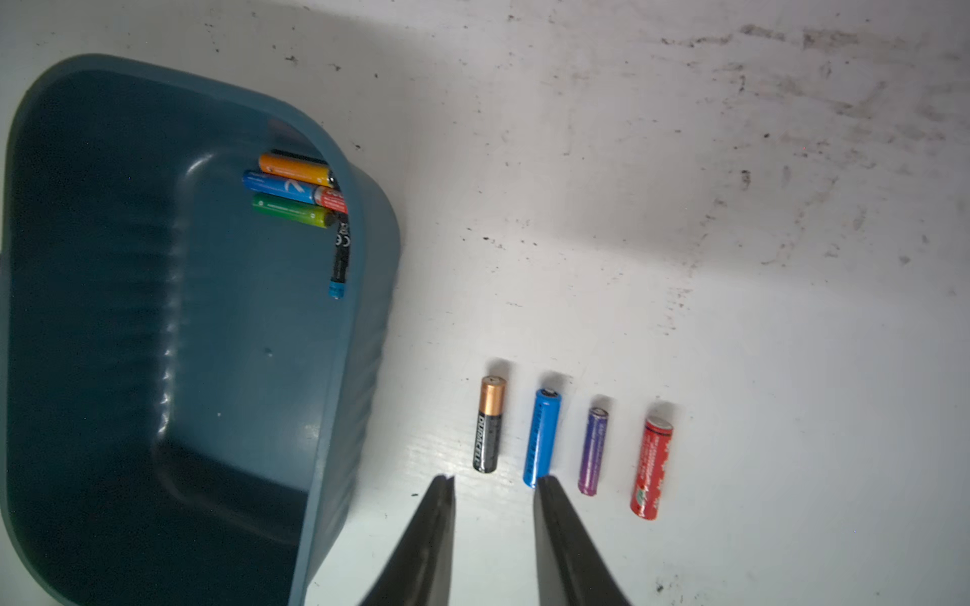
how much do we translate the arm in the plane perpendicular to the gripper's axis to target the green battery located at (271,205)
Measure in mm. Roughly 119 millimetres left and 49 millimetres up.
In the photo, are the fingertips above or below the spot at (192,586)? In the photo, the fingertips are above the spot at (192,586).
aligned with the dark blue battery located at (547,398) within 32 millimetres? no
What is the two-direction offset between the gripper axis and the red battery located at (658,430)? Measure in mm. The sideways and vertical offset from the gripper's axis to the red battery located at (658,430) is 86 millimetres right and 42 millimetres down.
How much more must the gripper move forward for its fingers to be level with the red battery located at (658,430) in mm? 64 millimetres from the fingertips.
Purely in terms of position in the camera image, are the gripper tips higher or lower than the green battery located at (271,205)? In the camera image, the gripper tips appear lower than the green battery located at (271,205).
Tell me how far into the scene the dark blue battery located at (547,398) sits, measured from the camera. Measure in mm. About 177 millimetres.
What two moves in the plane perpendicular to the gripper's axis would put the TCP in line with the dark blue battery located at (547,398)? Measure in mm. The gripper should go 31 millimetres right and 33 millimetres down.
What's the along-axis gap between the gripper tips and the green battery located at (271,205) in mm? 126 millimetres ahead.
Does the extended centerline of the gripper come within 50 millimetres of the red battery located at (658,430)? no
